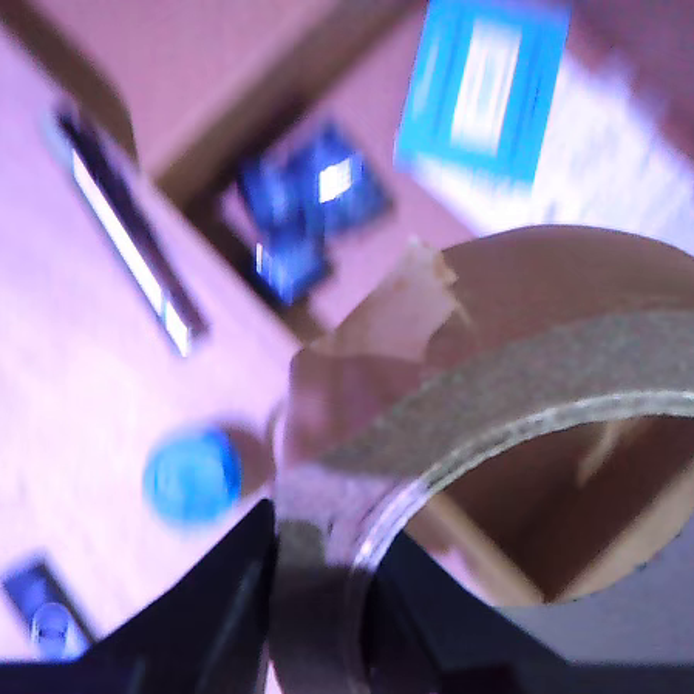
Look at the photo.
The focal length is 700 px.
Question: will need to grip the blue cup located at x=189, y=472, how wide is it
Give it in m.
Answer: 0.036 m

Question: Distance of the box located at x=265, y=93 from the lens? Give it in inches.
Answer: 10.5 in

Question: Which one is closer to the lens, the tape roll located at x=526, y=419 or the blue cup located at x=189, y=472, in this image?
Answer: The tape roll

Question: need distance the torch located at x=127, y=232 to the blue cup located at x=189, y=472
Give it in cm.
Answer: 10.7 cm

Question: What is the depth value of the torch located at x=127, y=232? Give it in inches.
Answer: 11.7 in

